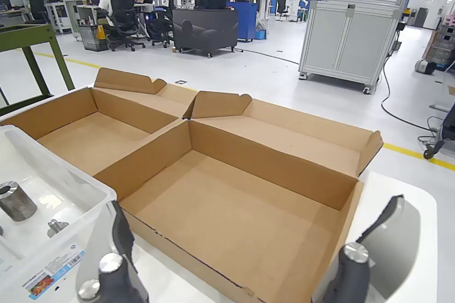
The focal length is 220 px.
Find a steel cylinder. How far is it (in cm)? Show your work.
Position in the image: (13, 201)
Edge pixels: (4, 211), (24, 191)
Size in the image = sqrt((24 - 4)**2 + (211 - 191)**2) = 28 px
True size ~ 3.9 cm
Distance = focal length * true size / size in the image = 220 * 3.9 / 28 = 30.6 cm
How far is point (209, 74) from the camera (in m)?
2.795
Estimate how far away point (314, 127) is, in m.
0.525
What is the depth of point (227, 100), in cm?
50.8
